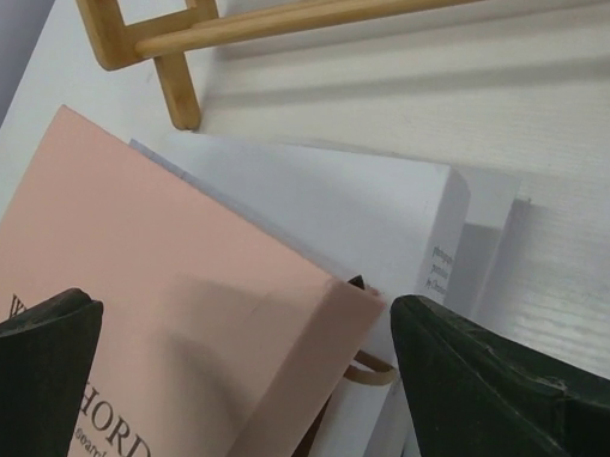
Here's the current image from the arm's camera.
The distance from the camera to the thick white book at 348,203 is 24.1 centimetres.
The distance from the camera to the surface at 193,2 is 46.5 centimetres.
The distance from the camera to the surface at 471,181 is 30.3 centimetres.
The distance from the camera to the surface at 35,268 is 20.4 centimetres.
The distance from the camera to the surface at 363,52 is 41.4 centimetres.
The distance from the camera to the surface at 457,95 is 36.6 centimetres.
